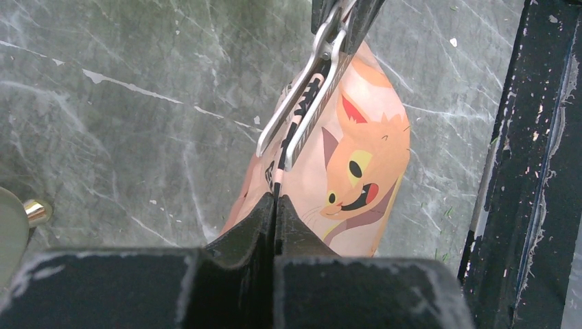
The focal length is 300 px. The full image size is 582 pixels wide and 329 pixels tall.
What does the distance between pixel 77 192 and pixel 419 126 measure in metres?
0.354

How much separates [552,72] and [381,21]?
0.216 metres

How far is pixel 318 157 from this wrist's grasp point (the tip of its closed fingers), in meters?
0.044

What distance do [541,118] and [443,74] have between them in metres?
0.129

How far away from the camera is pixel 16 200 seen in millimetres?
209

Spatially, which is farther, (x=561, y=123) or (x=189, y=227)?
(x=561, y=123)

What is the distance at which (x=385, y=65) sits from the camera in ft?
1.069

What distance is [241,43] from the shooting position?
1.014ft

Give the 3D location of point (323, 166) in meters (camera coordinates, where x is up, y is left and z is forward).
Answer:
(0.000, -0.020, 0.180)

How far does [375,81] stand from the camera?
0.673 ft

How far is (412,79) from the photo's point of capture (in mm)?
328

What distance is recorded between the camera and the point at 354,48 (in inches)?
6.05

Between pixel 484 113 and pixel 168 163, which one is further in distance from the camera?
pixel 484 113

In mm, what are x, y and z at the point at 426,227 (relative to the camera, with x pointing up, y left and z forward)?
(-66, -146, 315)

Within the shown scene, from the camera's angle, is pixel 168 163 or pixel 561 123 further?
pixel 561 123

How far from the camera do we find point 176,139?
0.961ft

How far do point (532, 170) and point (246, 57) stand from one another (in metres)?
0.344

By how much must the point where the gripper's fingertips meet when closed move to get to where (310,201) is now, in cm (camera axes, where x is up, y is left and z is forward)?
(-0.4, -1.8, 2.9)

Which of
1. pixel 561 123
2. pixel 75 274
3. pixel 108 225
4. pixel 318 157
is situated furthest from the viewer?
pixel 561 123

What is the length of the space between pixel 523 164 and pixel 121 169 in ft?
1.418

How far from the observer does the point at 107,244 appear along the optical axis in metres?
0.277

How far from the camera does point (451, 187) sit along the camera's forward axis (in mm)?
323

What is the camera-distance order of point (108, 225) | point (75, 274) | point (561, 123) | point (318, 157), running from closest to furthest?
point (75, 274) < point (318, 157) < point (108, 225) < point (561, 123)

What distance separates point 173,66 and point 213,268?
11.94 inches

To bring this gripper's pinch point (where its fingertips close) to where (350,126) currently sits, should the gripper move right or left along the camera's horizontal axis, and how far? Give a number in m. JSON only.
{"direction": "right", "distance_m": 0.045}

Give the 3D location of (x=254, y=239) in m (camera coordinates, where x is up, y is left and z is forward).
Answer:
(-0.022, 0.011, 0.090)

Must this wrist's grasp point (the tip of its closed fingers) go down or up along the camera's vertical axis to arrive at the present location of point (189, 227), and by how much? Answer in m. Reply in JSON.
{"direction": "down", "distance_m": 0.042}
